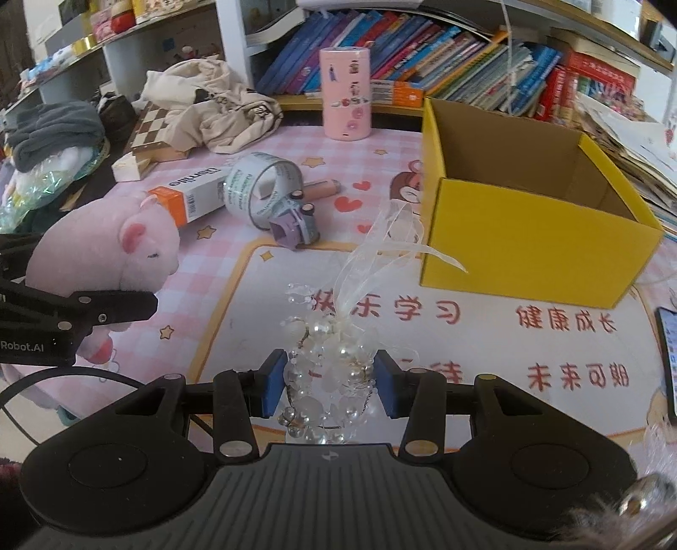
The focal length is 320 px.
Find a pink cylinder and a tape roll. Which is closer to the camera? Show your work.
Pink cylinder: pixel (344, 67), depth ~ 41.2 cm
Tape roll: pixel (248, 170), depth ~ 30.5 cm
Compare the depths: 30.5 < 41.2
Closer to the camera: tape roll
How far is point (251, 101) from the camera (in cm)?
51.4
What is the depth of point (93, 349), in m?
0.13
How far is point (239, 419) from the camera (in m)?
0.07
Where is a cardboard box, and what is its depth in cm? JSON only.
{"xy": [525, 201], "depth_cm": 19.5}
